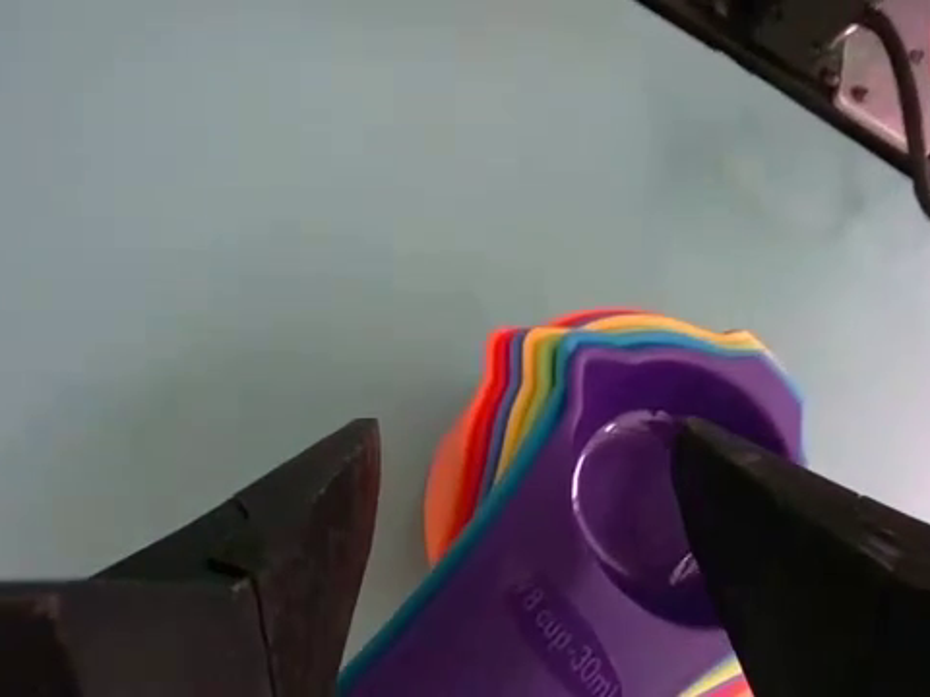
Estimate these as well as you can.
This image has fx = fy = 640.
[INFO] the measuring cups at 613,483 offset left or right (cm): 1.4 right
